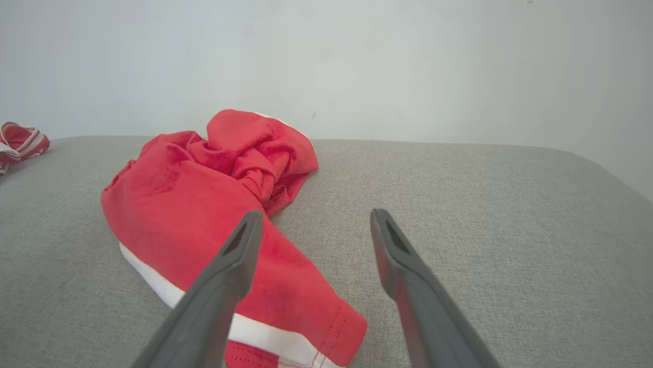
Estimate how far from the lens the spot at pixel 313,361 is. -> about 0.141 meters
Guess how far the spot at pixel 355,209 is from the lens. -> about 0.268 meters
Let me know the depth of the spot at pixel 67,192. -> about 0.318 meters
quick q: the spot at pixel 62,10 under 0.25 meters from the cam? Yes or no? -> no
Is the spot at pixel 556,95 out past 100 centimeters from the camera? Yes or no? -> no
